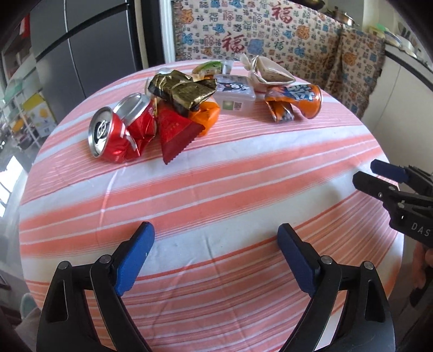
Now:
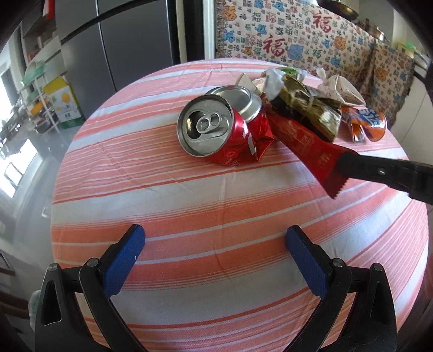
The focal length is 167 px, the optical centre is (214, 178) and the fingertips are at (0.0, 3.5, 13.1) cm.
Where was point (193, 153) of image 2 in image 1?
[95, 155]
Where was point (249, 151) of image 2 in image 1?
[132, 148]
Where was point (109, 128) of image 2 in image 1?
[61, 142]
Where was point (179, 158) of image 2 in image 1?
[93, 160]
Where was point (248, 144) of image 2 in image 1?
[130, 142]
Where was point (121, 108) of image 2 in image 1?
[71, 124]
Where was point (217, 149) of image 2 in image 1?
[103, 151]
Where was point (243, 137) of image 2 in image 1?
[121, 138]
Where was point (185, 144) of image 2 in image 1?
[93, 148]
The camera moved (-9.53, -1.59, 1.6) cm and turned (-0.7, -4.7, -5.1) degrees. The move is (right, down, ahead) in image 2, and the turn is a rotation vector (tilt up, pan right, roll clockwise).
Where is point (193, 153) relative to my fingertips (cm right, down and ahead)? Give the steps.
Same point in image 1: (95, 155)
Lens distortion: too large to triangulate
Depth by eye ≈ 13.7 cm
Right of the camera = (x − centre x) × depth / focal length = (193 − 214) × 13.7 / 167 = -1.7 cm
Down from the camera = (y − centre y) × depth / focal length = (153 − 178) × 13.7 / 167 = -2.1 cm
From the fingertips = (right, down, depth) − fingertips = (-1.7, -2.1, 13.7) − (0.0, 3.5, 13.1) = (-1.7, -5.6, 0.6) cm
Would the fingertips close on that exact spot? no
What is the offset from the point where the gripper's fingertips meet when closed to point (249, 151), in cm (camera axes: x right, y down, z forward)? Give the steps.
Same point in image 1: (132, 148)
Lens distortion: too large to triangulate
Depth by eye ≈ 14.3 cm
Right of the camera = (x − centre x) × depth / focal length = (249 − 214) × 14.3 / 167 = 3.0 cm
Down from the camera = (y − centre y) × depth / focal length = (151 − 178) × 14.3 / 167 = -2.3 cm
From the fingertips = (right, down, depth) − fingertips = (3.0, -2.3, 14.3) − (0.0, 3.5, 13.1) = (3.0, -5.8, 1.2) cm
Would the fingertips close on that exact spot? no
